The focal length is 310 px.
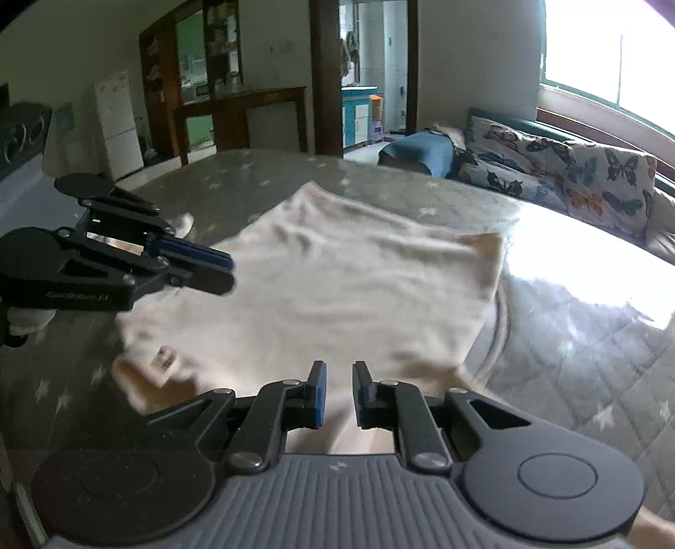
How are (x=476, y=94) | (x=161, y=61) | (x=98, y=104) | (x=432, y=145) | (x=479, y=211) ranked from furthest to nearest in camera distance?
(x=161, y=61) → (x=98, y=104) → (x=476, y=94) → (x=432, y=145) → (x=479, y=211)

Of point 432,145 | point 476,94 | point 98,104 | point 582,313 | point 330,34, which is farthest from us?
point 98,104

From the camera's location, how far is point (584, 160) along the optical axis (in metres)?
1.122

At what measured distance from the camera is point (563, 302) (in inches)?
9.97

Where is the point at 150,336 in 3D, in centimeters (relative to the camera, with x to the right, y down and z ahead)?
(-15.4, 3.6, 22.5)

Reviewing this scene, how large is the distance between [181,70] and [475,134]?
4.266 m

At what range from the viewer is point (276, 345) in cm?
22.6

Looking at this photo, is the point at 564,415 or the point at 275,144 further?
the point at 275,144

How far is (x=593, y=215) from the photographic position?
114.8 cm

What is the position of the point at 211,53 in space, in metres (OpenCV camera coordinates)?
(-1.341, -2.546, 2.408)

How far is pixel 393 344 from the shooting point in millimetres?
224

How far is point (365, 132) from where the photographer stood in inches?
129.80

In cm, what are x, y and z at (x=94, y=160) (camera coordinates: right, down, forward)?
(-331.4, -181.3, 303.7)

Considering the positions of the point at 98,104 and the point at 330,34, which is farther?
the point at 98,104

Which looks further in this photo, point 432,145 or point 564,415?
point 432,145

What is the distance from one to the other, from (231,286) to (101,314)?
19.0 cm

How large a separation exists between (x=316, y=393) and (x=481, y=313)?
0.190m

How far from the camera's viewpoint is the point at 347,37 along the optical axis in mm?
2845

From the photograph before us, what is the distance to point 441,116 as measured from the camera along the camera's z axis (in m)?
1.700

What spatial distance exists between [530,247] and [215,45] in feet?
11.872

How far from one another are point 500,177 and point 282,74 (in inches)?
77.72

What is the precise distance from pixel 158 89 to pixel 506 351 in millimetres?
4904

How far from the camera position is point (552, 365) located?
0.198 meters
